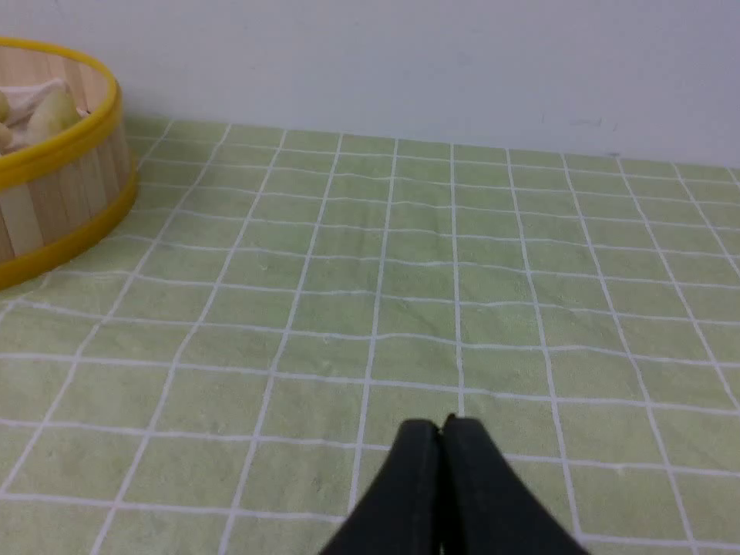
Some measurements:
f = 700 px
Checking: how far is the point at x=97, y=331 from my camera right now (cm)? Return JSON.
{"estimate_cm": 37.8}
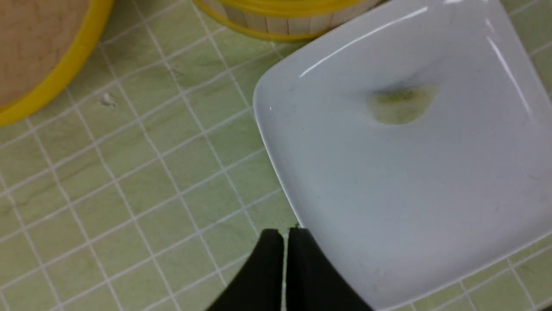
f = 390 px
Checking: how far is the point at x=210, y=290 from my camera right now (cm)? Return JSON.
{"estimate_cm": 35.4}
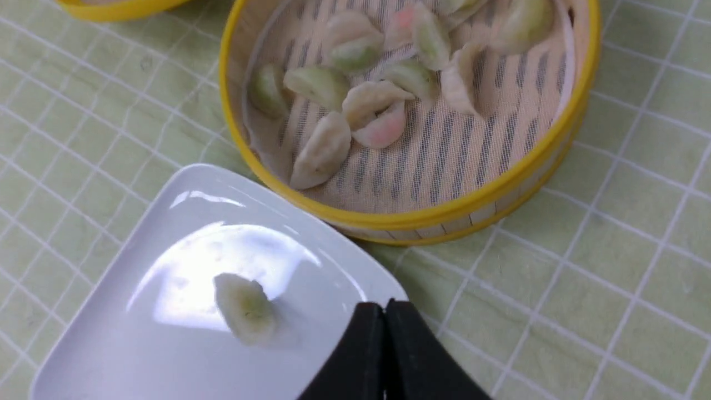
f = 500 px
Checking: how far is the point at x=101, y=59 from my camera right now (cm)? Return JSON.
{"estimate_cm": 52.1}
